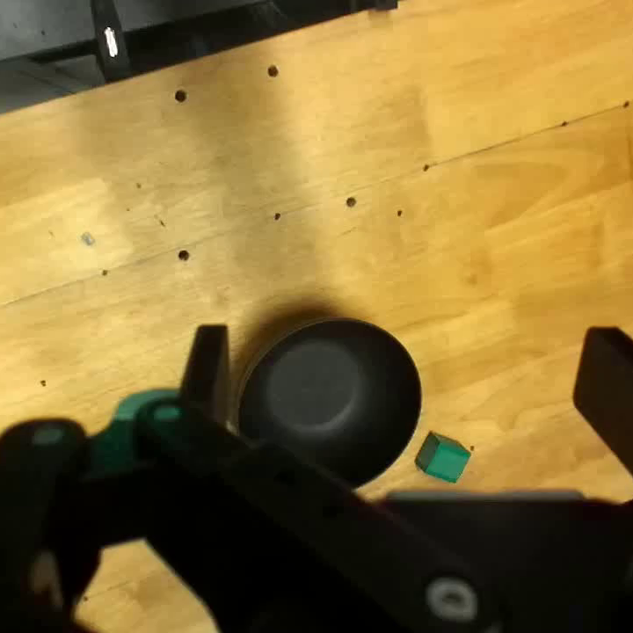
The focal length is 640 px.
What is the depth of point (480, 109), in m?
0.587
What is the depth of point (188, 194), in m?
0.551
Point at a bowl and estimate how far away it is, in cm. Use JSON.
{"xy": [331, 387], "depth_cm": 62.0}
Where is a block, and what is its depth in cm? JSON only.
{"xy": [445, 458], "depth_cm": 65.2}
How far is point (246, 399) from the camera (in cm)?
59.0
